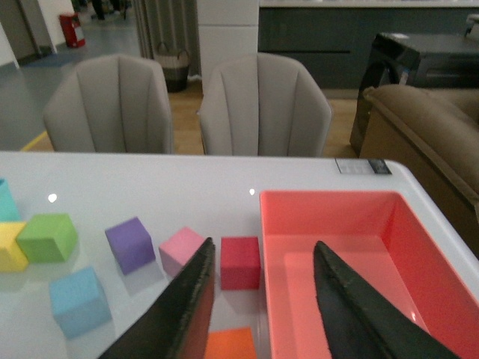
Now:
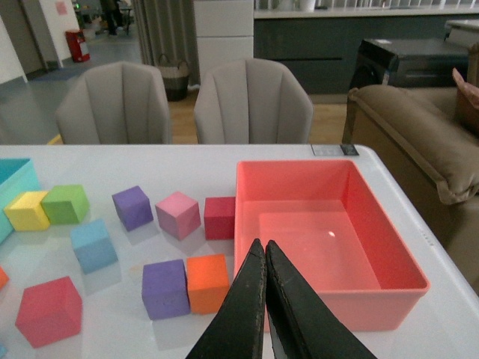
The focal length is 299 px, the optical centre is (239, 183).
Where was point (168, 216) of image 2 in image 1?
[175, 262]
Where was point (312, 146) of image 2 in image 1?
[336, 161]
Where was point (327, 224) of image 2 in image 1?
[370, 270]
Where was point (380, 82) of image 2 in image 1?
[398, 81]
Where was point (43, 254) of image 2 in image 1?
[17, 308]
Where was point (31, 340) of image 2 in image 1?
out of view
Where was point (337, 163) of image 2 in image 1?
[381, 194]
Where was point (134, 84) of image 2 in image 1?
[132, 80]
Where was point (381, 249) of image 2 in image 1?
[450, 320]
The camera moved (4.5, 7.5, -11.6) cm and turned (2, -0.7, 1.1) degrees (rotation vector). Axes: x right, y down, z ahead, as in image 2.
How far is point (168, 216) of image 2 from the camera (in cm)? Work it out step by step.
Match in image 1: (175, 262)
Lens distortion: small
Corrected for the turn = (175, 262) rotated by (-2, 0.7, -1.1) degrees = (180, 274)
Parallax in y = 274 - 216 = 58 px
Pixels from centre = 274 - 183 = 91 px
Depth = (focal length · move down - pixels from centre · move ahead) / parallax = (299 · 7.5 - 91 · (-11.6)) / 58 = (2242.5 - (-1055.6)) / 58 = 3298.1 / 58 = 56.9 cm
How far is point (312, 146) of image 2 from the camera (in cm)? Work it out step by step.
Match in image 1: (336, 161)
Lens distortion: small
Corrected for the turn = (336, 161) rotated by (-2, 0.7, -1.1) degrees = (340, 170)
Parallax in x = 340 - 312 = 28 px
Pixels from centre = 340 - 239 = 101 px
Depth = (focal length · move right - pixels from centre · move ahead) / parallax = (299 · 4.5 - 101 · (-11.6)) / 28 = (1345.5 - (-1171.6)) / 28 = 2517.1 / 28 = 89.9 cm
